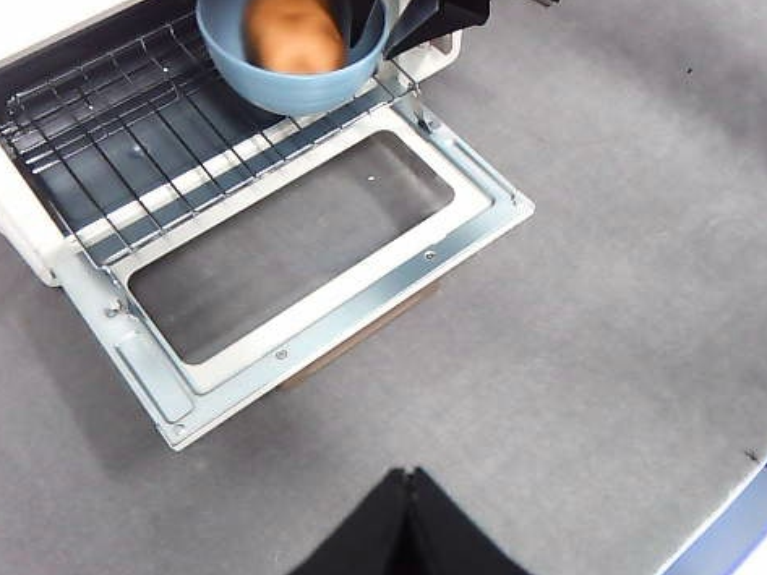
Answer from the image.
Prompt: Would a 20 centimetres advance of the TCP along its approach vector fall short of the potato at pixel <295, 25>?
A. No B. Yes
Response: B.

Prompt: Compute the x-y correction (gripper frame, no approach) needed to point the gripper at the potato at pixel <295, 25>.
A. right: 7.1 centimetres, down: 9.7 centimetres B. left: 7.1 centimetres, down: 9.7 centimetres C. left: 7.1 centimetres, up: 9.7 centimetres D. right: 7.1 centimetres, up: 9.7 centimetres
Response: C.

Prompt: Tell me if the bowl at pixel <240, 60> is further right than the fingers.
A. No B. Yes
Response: A.

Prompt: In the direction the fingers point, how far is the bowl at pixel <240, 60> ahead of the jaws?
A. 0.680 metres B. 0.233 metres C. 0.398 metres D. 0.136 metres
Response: C.

